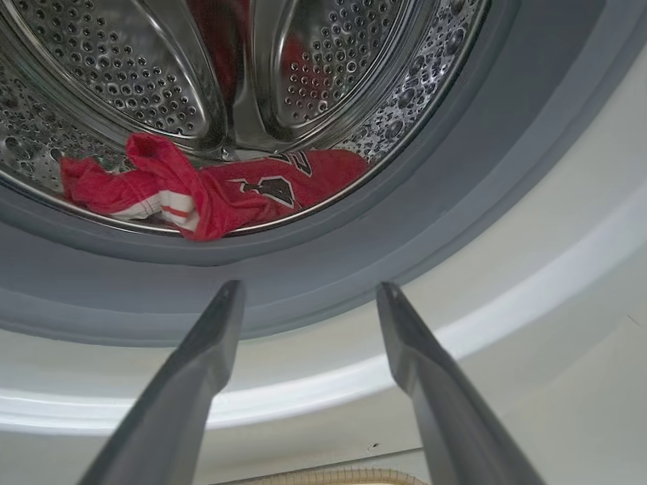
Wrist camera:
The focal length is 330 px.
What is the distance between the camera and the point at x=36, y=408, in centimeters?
17.9 cm
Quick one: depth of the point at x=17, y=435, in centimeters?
17.2 cm
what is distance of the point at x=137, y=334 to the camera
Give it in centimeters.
15.6 cm
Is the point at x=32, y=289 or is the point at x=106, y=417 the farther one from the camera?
the point at x=106, y=417
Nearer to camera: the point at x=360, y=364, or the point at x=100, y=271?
the point at x=100, y=271
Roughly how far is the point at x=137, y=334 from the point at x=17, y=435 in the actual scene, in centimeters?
11.0 cm
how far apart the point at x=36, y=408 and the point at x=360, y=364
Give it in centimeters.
19.9 cm
